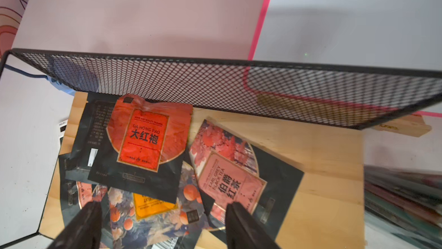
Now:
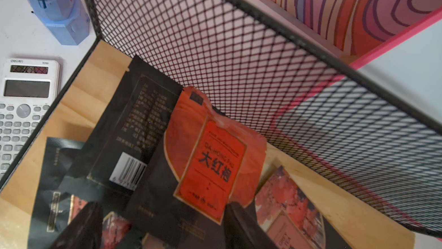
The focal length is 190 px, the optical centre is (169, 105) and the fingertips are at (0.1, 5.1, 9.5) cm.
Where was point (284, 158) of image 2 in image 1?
[213, 113]
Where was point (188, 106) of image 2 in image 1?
[122, 107]
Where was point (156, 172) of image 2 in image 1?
[104, 151]
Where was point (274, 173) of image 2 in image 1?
[202, 127]
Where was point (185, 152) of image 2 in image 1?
[120, 134]
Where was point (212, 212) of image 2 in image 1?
[147, 165]
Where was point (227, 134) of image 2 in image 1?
[151, 114]
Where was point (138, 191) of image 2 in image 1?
[95, 165]
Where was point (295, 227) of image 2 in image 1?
[226, 160]
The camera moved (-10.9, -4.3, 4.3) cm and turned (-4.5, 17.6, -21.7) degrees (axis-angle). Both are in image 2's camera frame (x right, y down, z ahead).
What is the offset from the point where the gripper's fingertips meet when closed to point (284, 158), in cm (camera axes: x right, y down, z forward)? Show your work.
In image 1: (213, 113)
Lens distortion: small
Without the rotation = (213, 113) rotated by (4.5, -17.6, 21.7) degrees = (152, 103)
Parallax in x = 152 - 284 = -132 px
Pixels from centre = 152 - 169 = -17 px
Depth = (focal length * move right - pixels from centre * move ahead) / parallax = (190 * (-10.9) - (-17) * 4.3) / (-132) = (-2071 - (-73.1)) / (-132) = -1997.9 / (-132) = 15.1 cm
Right of the camera ≈ 9.1 cm
Down from the camera ≈ 4.0 cm
Offset = (right, down, depth) - fingertips = (9.1, 4.0, 15.1) - (0.1, 5.1, 9.5) = (9.0, -1.1, 5.6) cm
Is that point where the fingertips would close? no
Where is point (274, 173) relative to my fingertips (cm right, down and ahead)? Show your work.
In image 1: (202, 127)
Lens distortion: small
Without the rotation = (202, 127) rotated by (4.5, -17.6, 21.7) degrees = (137, 112)
Parallax in x = 137 - 274 = -137 px
Pixels from centre = 137 - 169 = -32 px
Depth = (focal length * move right - pixels from centre * move ahead) / parallax = (190 * (-10.9) - (-32) * 4.3) / (-137) = (-2071 - (-137.6)) / (-137) = -1933.4 / (-137) = 14.1 cm
Right of the camera ≈ 7.8 cm
Down from the camera ≈ 4.7 cm
Offset = (right, down, depth) - fingertips = (7.8, 4.7, 14.1) - (0.1, 5.1, 9.5) = (7.7, -0.4, 4.6) cm
Is that point where the fingertips would close? no
